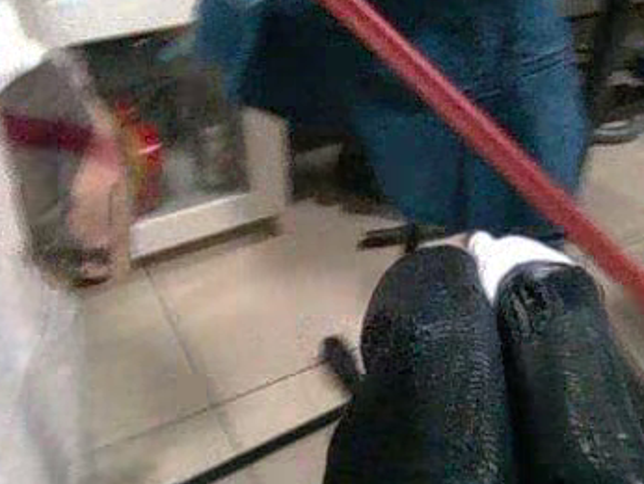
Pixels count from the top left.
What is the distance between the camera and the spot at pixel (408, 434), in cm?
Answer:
6.3 centimeters or so.
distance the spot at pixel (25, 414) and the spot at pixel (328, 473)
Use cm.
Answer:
It comes to 54.1 centimeters.
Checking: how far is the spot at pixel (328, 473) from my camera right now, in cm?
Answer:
Estimated at 6.9 centimeters.
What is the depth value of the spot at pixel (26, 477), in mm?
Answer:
Roughly 593 millimeters from the viewpoint.
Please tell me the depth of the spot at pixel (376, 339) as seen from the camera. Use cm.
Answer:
Its depth is about 7.8 centimeters.
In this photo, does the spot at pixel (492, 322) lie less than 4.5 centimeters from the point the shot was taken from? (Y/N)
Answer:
N.
